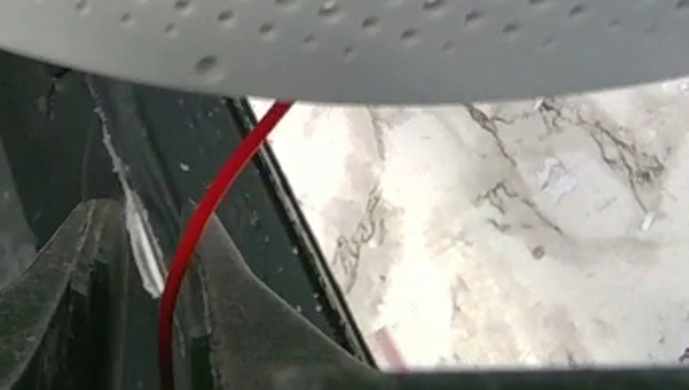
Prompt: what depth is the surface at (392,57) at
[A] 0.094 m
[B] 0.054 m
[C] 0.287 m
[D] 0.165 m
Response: A

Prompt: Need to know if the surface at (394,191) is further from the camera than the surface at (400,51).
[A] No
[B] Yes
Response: B

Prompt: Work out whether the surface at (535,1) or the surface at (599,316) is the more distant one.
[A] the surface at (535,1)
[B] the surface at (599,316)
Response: B

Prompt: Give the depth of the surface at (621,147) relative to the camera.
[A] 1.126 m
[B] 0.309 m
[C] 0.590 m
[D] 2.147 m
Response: B

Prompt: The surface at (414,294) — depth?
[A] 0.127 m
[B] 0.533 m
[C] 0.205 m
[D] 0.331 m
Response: D

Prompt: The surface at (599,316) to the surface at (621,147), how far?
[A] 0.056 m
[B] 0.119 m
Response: A

